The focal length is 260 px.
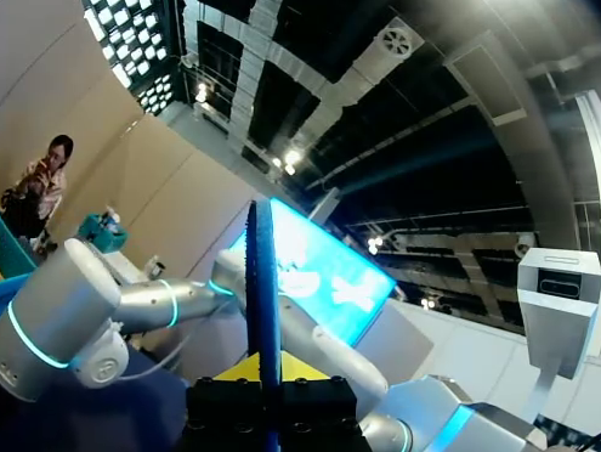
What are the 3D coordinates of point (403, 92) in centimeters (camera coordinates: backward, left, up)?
(-395.5, -190.0, 243.5)

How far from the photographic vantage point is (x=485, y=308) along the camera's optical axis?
20.516 ft

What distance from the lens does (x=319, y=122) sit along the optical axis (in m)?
5.544

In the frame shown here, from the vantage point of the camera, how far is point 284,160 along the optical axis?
7.783m

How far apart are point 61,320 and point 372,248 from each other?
869.9 cm

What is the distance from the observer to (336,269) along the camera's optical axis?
157.8cm

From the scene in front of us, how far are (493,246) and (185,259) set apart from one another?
617.5cm

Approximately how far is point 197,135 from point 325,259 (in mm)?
8092

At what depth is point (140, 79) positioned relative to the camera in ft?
17.665

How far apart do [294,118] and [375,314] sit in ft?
18.763

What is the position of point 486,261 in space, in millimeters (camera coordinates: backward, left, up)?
(-5219, -4733, -740)

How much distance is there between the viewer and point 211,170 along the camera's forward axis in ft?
7.178

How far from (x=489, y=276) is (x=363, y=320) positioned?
6.162 meters

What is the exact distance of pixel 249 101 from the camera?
626.4 cm

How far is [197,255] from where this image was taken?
1961 millimetres

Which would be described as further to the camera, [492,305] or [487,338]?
[492,305]

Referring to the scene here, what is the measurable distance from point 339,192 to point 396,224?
186.6 cm

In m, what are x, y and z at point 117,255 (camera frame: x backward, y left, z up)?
(-1.618, 1.415, -0.198)

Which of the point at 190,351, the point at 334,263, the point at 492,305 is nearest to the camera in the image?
the point at 334,263

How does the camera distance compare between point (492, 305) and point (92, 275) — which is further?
point (492, 305)

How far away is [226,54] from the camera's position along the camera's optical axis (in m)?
5.270

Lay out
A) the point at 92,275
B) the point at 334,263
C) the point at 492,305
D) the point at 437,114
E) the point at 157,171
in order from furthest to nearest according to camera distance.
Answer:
the point at 492,305, the point at 437,114, the point at 157,171, the point at 334,263, the point at 92,275

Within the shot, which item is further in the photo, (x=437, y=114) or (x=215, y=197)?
(x=437, y=114)
